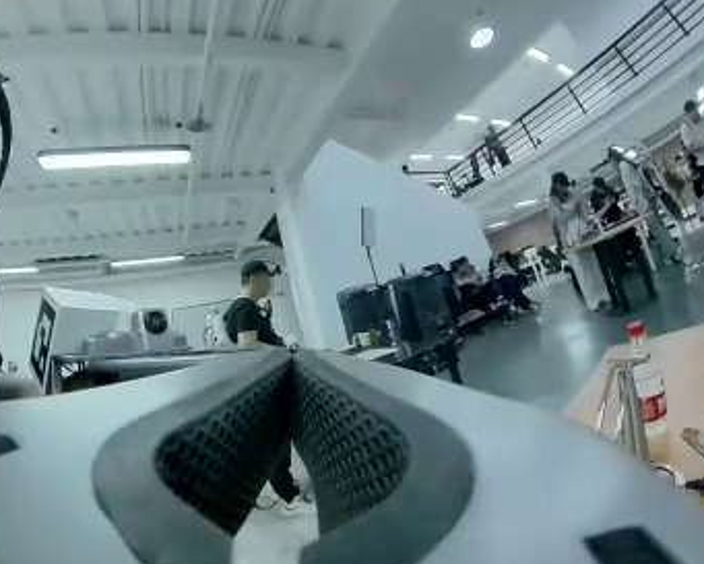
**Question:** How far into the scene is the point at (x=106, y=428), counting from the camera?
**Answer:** 56 mm

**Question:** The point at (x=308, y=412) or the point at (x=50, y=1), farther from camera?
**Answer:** the point at (x=50, y=1)

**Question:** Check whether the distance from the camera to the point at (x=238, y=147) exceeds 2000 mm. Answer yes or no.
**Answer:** yes

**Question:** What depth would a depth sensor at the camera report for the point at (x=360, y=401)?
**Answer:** 84 mm

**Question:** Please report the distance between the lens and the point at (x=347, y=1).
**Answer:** 1407 mm

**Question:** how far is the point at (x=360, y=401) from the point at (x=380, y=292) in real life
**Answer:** 3501 mm

